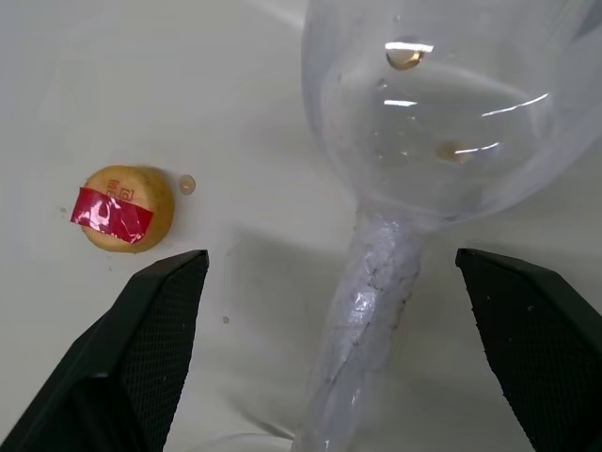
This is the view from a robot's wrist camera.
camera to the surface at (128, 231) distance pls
In camera coordinates, the surface at (128, 231) has a depth of 13.0 centimeters.
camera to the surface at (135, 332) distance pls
In camera coordinates, the surface at (135, 332) has a depth of 6.2 centimeters.
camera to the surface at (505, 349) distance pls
In camera coordinates, the surface at (505, 349) has a depth of 8.0 centimeters.
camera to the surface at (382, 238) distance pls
In camera coordinates, the surface at (382, 238) has a depth of 10.1 centimeters.
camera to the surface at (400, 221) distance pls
In camera coordinates, the surface at (400, 221) has a depth of 10.0 centimeters.
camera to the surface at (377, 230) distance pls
In camera coordinates, the surface at (377, 230) has a depth of 10.3 centimeters.
